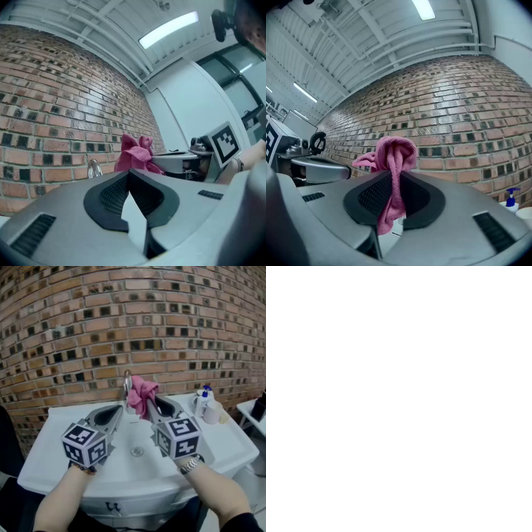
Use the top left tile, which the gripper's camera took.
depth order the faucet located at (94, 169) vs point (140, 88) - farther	point (140, 88)
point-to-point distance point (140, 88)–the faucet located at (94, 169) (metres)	2.121
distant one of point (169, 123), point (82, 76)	point (169, 123)
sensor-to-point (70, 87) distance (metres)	0.374
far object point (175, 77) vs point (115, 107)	point (175, 77)
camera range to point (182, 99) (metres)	1.340
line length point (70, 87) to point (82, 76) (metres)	0.211
